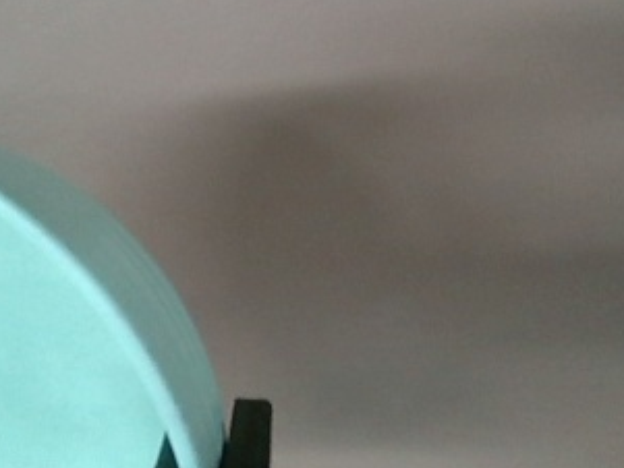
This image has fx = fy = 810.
What's the camera's distance to the spot at (102, 127)?
a) 45 cm
b) 28 cm
b
Find the depth of the spot at (293, 195).
a) 13 cm
b) 28 cm
b
Camera distance of the spot at (148, 112)?
a) 9 cm
b) 16 cm
c) 28 cm
d) 5 cm
c
How far away from the viewer does the spot at (233, 127) sit?
a) 43 cm
b) 27 cm
b
What's the depth of the spot at (602, 299) in this frame?
a) 27 cm
b) 4 cm
c) 8 cm
d) 15 cm
a
depth of the spot at (71, 156)
a) 47 cm
b) 29 cm
b
